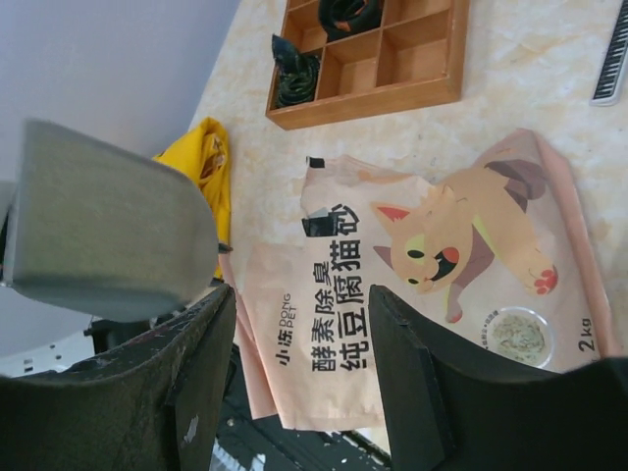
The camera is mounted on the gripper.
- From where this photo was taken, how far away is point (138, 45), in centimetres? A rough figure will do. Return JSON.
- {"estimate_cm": 69}
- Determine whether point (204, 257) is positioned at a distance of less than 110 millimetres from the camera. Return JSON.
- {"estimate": false}
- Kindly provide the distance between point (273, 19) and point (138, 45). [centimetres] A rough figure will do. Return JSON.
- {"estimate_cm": 25}
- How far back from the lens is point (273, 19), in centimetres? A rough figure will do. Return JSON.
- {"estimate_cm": 67}
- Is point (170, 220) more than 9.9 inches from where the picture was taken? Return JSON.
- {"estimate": false}
